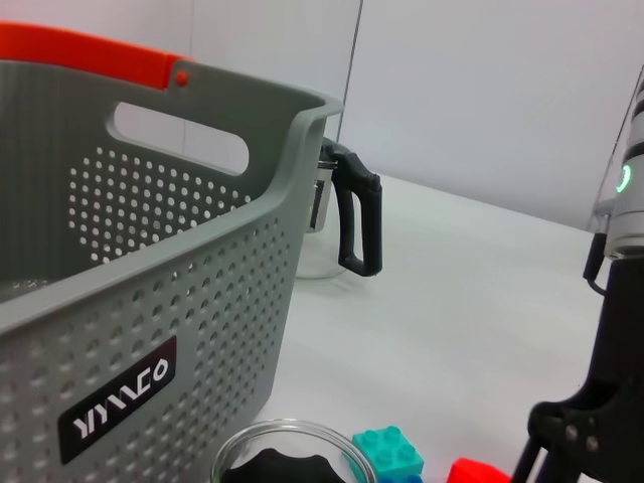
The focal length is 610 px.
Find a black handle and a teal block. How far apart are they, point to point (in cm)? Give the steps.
Black handle: pixel (352, 215), depth: about 56.3 cm
Teal block: pixel (392, 454), depth: about 35.9 cm
Difference across the image: about 14.9 cm
Depth difference = 56.3 - 35.9 = 20.4 cm
Straight-line distance = sqrt(difference across the image^2 + depth difference^2) = sqrt(14.9^2 + 20.4^2) = 25.3 cm
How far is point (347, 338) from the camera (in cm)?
49.2
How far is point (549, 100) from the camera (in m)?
0.860
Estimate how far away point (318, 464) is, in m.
0.310
